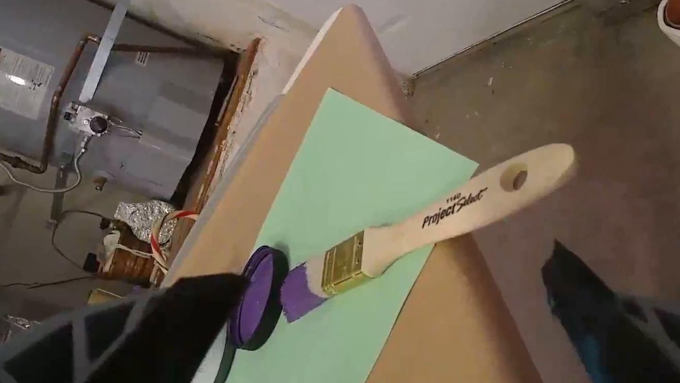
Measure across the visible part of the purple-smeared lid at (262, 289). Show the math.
Real span ≈ 6.9 cm
Edge pixels: (247, 349), (274, 248)
Span in the image = √((274 − 247)² + (349 − 248)²) = 105 px
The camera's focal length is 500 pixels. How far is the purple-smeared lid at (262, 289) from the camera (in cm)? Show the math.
Distance = focal length × real span / span in the image = 500 × 6.9 / 105 = 32.9 cm
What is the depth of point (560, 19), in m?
1.368
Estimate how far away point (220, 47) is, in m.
1.992
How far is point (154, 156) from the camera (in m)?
1.687
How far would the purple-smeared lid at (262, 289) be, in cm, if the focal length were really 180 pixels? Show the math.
Distance = focal length × real span / span in the image = 180 × 6.9 / 105 = 11.8 cm
